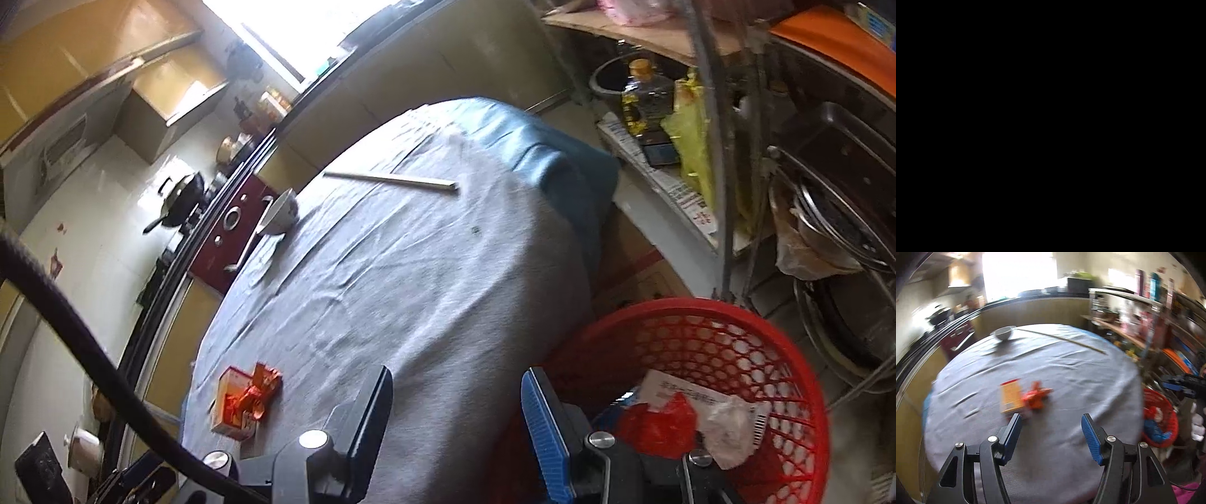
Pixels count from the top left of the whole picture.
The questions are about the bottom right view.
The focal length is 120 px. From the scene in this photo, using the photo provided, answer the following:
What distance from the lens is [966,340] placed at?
79.8cm

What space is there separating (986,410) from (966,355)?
43.5 centimetres

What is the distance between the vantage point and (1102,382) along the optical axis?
31.7cm

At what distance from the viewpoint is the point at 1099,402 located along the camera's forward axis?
10.65 inches

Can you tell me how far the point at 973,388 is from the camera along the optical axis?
1.067ft

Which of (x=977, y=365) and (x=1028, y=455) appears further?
(x=977, y=365)

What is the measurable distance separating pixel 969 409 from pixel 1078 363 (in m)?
0.364

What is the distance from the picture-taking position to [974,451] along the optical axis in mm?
62

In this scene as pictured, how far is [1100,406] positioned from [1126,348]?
0.845 m

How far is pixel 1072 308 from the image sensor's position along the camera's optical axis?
135.1cm

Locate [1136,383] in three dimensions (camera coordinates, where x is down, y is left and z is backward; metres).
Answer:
(-0.004, -0.261, -0.296)

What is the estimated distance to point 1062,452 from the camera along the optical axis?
0.646 ft

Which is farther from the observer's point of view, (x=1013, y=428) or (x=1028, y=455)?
(x=1028, y=455)

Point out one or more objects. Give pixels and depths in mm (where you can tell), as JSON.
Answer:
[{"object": "orange-red crumpled wrapper", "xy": [1037, 397], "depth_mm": 267}, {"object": "grey tablecloth", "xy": [1070, 376], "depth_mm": 341}, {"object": "long thin stick", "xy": [1072, 341], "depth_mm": 497}, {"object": "white bowl", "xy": [1003, 333]}, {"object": "yellow carton", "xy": [1010, 396], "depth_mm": 237}]

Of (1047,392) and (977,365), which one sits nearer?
(1047,392)

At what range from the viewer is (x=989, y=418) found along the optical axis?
0.825 feet

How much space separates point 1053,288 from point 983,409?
188.4 centimetres

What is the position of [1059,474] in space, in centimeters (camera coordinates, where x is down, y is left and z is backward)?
(15.7, -1.6, -16.6)
